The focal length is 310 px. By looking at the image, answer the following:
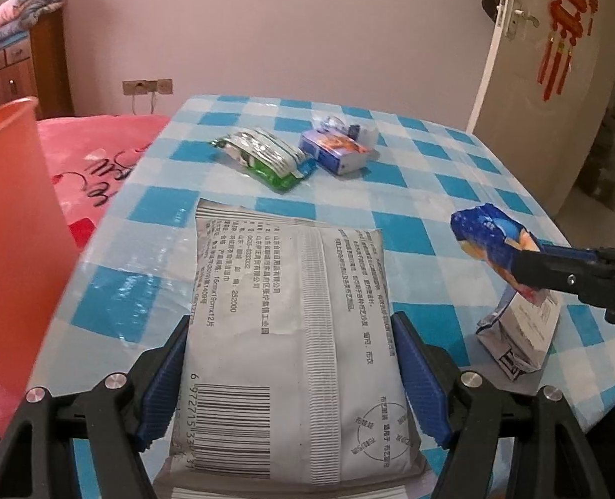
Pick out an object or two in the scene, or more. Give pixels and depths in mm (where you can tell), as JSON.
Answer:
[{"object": "door", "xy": [543, 63]}, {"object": "large grey wipes packet", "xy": [294, 343], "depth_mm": 101}, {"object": "checked table", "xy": [448, 153], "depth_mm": 462}]

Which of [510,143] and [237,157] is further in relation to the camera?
[510,143]

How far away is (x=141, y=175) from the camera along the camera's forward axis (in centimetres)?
29.1

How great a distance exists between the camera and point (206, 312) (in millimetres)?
104

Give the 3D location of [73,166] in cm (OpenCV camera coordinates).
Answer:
(-49.1, -17.1, 48.9)

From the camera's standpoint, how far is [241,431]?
79mm

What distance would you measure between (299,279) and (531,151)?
162.2 cm

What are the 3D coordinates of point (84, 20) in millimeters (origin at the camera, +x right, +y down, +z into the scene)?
(-1294, -1340, 1043)

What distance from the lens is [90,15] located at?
1.03 metres

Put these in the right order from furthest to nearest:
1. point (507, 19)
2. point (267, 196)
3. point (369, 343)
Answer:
point (507, 19), point (267, 196), point (369, 343)

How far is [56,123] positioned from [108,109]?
43.86 inches

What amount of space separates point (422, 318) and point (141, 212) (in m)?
0.26

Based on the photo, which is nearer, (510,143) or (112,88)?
(510,143)

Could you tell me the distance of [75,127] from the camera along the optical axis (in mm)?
599

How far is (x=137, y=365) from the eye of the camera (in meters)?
0.08

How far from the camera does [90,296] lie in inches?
7.07

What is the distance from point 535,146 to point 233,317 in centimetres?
165.8

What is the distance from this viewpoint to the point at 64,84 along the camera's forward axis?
4.188 feet
